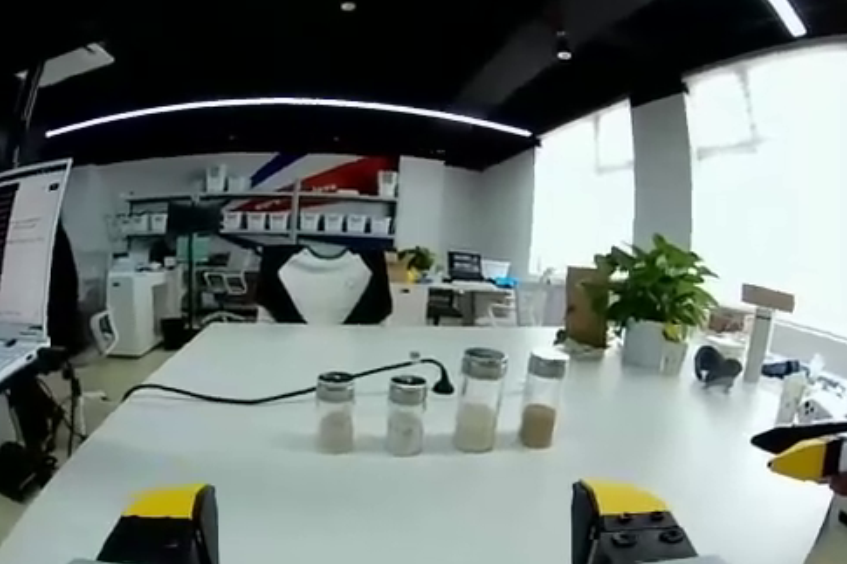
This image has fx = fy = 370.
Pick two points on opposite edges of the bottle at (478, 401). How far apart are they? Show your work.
Real span: about 12.5 cm
Endpoints: (471, 451), (486, 350)
Apparent span = sqrt((486 - 471)^2 + (451 - 350)^2) = 102 px
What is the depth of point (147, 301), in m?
2.845
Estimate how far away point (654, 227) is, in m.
2.300
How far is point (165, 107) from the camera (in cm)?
288.0
